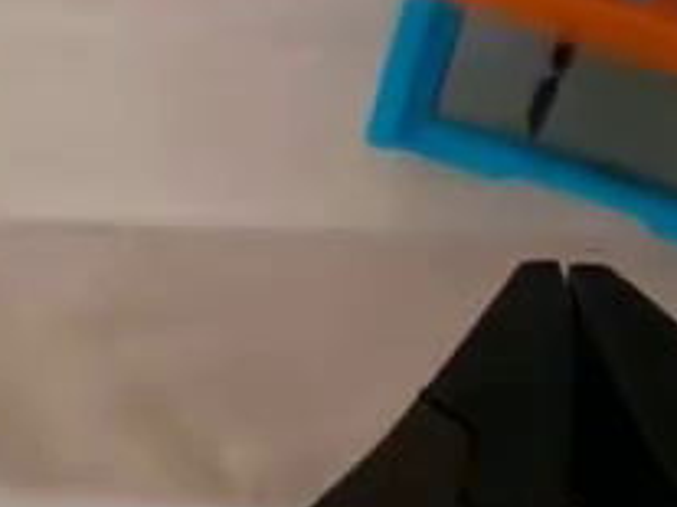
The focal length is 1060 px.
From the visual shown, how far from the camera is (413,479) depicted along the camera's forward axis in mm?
65

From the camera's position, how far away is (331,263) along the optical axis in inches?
6.55

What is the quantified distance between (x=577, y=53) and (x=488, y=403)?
84mm

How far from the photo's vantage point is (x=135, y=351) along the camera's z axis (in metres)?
0.18

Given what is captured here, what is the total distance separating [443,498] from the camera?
0.06 metres

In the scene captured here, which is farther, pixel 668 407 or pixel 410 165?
pixel 410 165

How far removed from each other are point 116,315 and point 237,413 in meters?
0.03

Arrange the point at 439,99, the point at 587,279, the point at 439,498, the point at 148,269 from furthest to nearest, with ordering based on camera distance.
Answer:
1. the point at 148,269
2. the point at 439,99
3. the point at 587,279
4. the point at 439,498

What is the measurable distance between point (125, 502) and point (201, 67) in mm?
73

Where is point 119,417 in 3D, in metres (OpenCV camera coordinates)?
(-0.035, 0.026, 0.182)

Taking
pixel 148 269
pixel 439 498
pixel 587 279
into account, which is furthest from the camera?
pixel 148 269

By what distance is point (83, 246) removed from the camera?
6.94 inches

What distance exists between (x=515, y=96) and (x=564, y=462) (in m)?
0.09

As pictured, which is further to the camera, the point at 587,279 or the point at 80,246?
the point at 80,246

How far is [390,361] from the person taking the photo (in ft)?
0.55

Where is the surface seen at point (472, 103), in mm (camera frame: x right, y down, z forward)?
(19, -22, 151)

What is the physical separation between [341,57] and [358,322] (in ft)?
0.13

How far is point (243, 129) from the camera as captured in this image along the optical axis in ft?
0.54

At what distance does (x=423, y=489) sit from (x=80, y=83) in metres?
0.12

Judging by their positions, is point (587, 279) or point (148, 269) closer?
point (587, 279)

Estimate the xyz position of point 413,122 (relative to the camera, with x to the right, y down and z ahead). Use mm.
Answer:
(11, -18, 148)

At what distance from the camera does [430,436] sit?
70mm

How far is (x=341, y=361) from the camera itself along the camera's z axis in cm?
17.0
